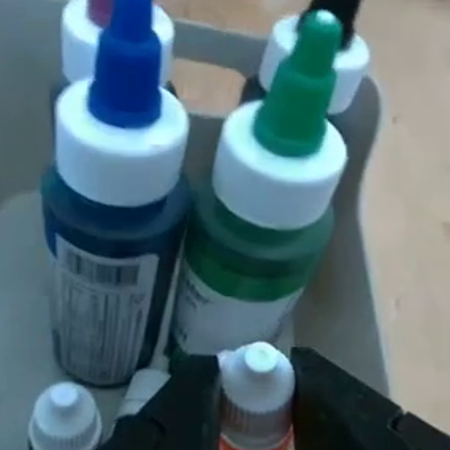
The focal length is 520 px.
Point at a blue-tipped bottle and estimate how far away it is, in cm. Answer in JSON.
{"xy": [114, 184], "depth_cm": 10.6}
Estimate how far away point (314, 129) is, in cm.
10.5
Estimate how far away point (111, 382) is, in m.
0.165
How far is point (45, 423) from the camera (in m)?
0.118
